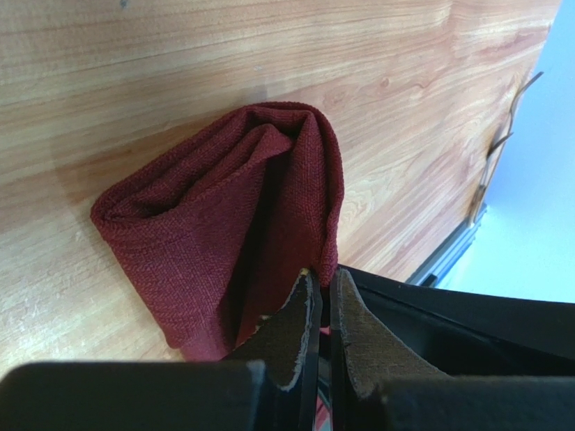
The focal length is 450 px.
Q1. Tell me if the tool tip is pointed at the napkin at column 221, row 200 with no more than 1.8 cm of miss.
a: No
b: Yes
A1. a

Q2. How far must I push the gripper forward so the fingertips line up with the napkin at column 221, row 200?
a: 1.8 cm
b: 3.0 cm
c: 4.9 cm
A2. a

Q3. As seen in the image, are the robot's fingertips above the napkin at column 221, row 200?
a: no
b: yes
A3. a

